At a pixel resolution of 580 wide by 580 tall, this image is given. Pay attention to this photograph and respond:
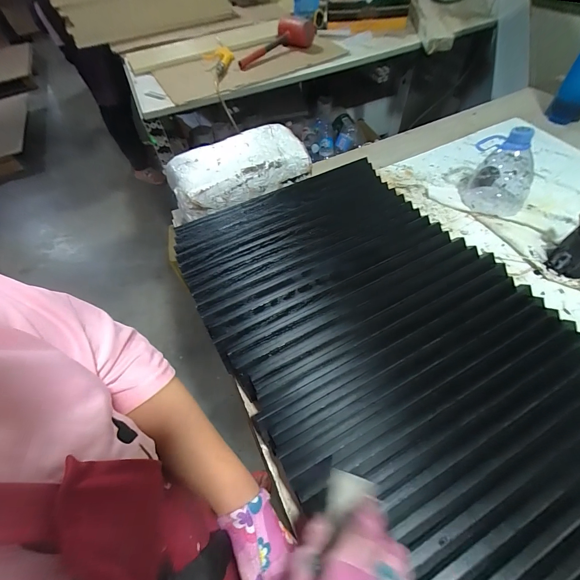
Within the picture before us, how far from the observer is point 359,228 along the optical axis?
0.498 m

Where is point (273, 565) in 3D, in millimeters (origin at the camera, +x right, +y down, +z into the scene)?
(-14, 230, 250)

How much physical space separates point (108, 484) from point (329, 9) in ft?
5.213

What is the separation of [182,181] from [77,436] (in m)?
0.432

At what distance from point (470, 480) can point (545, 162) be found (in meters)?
0.679

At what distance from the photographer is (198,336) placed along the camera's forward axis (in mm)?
1545

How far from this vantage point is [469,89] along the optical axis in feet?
4.360

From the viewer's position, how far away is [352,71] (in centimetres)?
121.7

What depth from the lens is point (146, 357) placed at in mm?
302

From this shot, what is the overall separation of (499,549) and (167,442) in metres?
0.314

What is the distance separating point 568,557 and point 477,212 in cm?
47.8

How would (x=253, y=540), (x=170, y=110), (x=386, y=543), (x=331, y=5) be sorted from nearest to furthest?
(x=386, y=543)
(x=253, y=540)
(x=170, y=110)
(x=331, y=5)

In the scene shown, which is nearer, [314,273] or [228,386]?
[314,273]

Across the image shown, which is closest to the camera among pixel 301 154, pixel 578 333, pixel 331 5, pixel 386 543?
pixel 386 543

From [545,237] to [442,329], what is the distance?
0.304 metres

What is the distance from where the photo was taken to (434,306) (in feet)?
1.320

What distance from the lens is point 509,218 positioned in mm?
527

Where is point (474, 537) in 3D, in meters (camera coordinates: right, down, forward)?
(0.165, 0.222, 0.268)

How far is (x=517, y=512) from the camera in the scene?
0.276 meters

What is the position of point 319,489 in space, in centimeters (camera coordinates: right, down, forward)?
(2.8, 19.5, 29.3)

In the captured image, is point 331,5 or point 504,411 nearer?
point 504,411

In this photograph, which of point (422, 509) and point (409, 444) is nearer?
point (422, 509)

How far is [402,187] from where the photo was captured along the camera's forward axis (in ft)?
2.009
